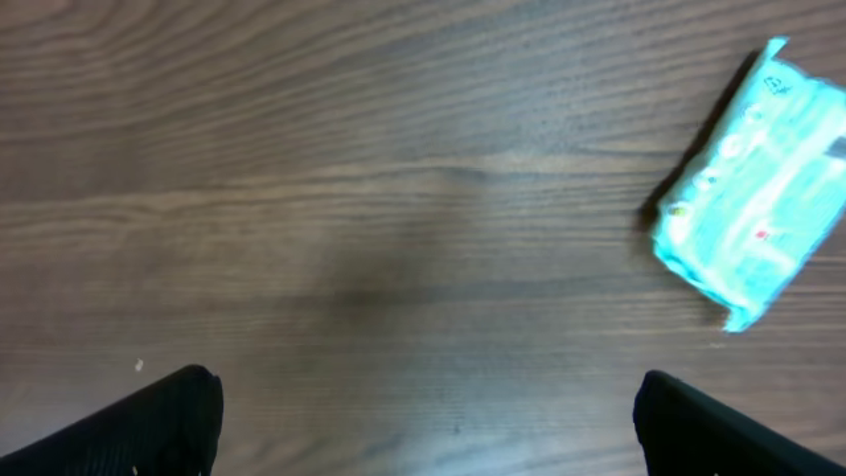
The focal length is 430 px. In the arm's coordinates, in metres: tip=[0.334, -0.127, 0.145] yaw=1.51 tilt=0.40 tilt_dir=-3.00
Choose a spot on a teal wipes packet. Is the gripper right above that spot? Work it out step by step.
Teal wipes packet: pixel (750, 209)
Where the gripper would land: (446, 281)
Error right in the picture ≈ 0.148 m
Error up in the picture ≈ 0.043 m
Picture right, in the arm's axes = (cos(yaw), sin(yaw)) = (cos(1.51), sin(1.51)) = (0.061, 0.998)
Picture up, in the arm's axes = (-sin(yaw), cos(yaw)) = (-0.998, 0.061)
Move = error right * picture right + error up * picture up = 0.148 * (0.061, 0.998) + 0.043 * (-0.998, 0.061) = (-0.034, 0.150) m
Goal = tip + move = (0.334, -0.127) + (-0.034, 0.150) = (0.300, 0.023) m
Length of the move = sqrt((-0.034)^2 + 0.150^2) = 0.154 m
Lined up (within 0.02 m)? 0.154 >= 0.02, so no
